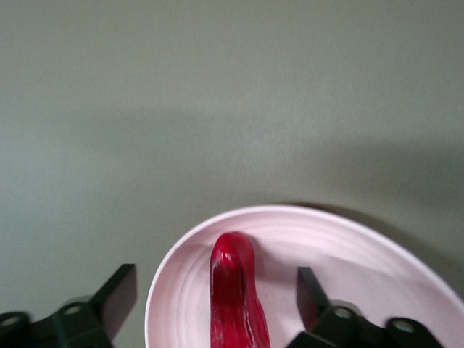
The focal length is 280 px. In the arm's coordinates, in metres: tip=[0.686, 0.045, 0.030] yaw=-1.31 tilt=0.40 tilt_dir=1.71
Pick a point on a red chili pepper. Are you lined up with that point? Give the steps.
Red chili pepper: pixel (239, 326)
Where the gripper would land: (216, 283)
Gap right in the picture ≈ 0.018 m
Gap up in the picture ≈ -0.018 m
Picture right, in the arm's axes = (cos(yaw), sin(yaw)) = (cos(-1.31), sin(-1.31)) = (0.258, -0.966)
Picture up, in the arm's axes = (-sin(yaw), cos(yaw)) = (0.966, 0.258)
Move = gap right * picture right + gap up * picture up = 0.018 * (0.258, -0.966) + (-0.018) * (0.966, 0.258) = (-0.013, -0.022) m
Goal = tip + move = (0.686, 0.045) + (-0.013, -0.022) = (0.673, 0.023) m
Length of the move = sqrt((-0.013)^2 + (-0.022)^2) = 0.026 m
Lined up (within 0.02 m)? 0.026 >= 0.02, so no
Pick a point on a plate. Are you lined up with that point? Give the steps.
Plate: pixel (361, 268)
Where the gripper would land: (216, 283)
Gap right in the picture ≈ 0.079 m
Gap up in the picture ≈ 0.011 m
Picture right, in the arm's axes = (cos(yaw), sin(yaw)) = (cos(-1.31), sin(-1.31)) = (0.258, -0.966)
Picture up, in the arm's axes = (-sin(yaw), cos(yaw)) = (0.966, 0.258)
Move = gap right * picture right + gap up * picture up = 0.079 * (0.258, -0.966) + 0.011 * (0.966, 0.258) = (0.031, -0.073) m
Goal = tip + move = (0.686, 0.045) + (0.031, -0.073) = (0.717, -0.028) m
Length of the move = sqrt(0.031^2 + (-0.073)^2) = 0.079 m
Lined up (within 0.02 m)? 0.079 >= 0.02, so no
